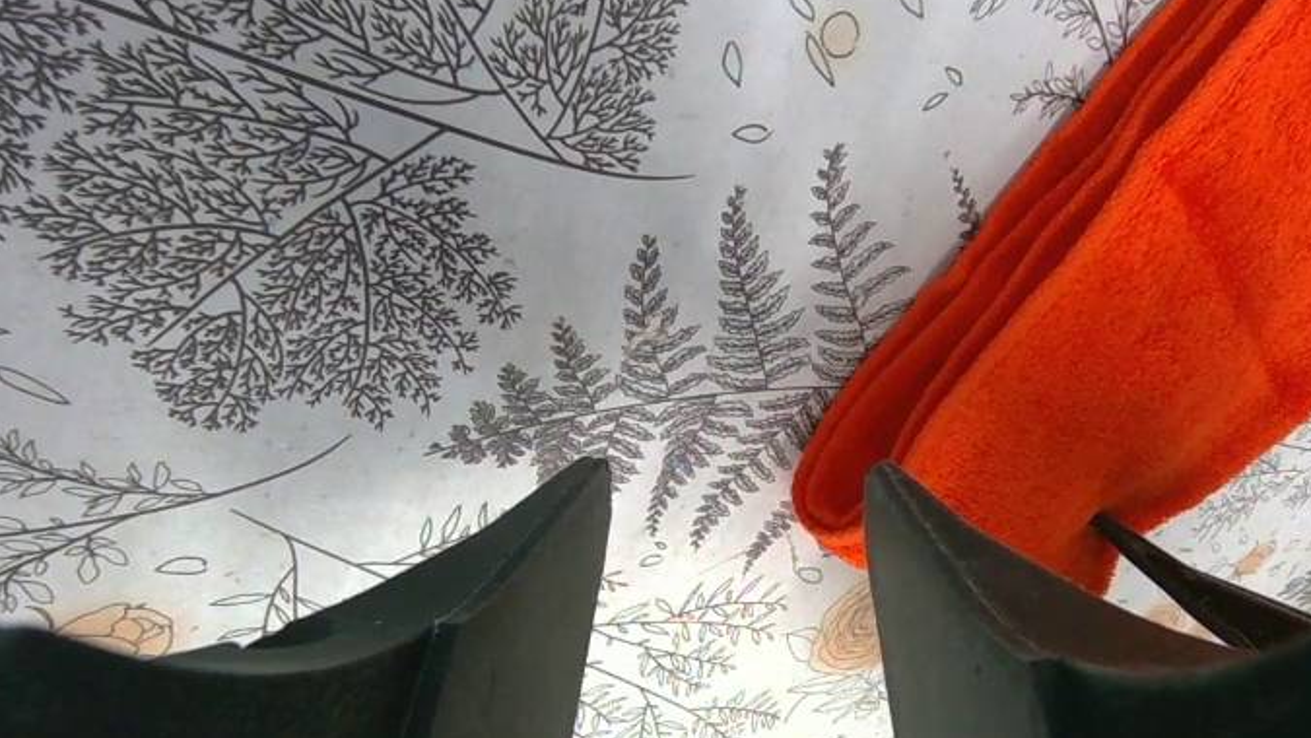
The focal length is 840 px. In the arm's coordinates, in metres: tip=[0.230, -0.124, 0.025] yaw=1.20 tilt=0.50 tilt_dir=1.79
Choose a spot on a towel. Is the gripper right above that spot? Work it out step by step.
Towel: at (1310, 154)
Going straight down, the gripper lands at: (689, 408)
Gap right in the image ≈ 0.144 m
Gap up in the image ≈ 0.036 m
Image right, in the arm's axes = (cos(yaw), sin(yaw)) = (cos(1.20), sin(1.20)) = (0.362, 0.932)
Image up, in the arm's axes = (-sin(yaw), cos(yaw)) = (-0.932, 0.362)
Move = gap right * image right + gap up * image up = 0.144 * (0.362, 0.932) + 0.036 * (-0.932, 0.362) = (0.019, 0.147) m
Goal = tip + move = (0.230, -0.124) + (0.019, 0.147) = (0.249, 0.023) m
Length of the move = sqrt(0.019^2 + 0.147^2) = 0.148 m
Lined up (within 0.02 m)? 0.148 >= 0.02, so no
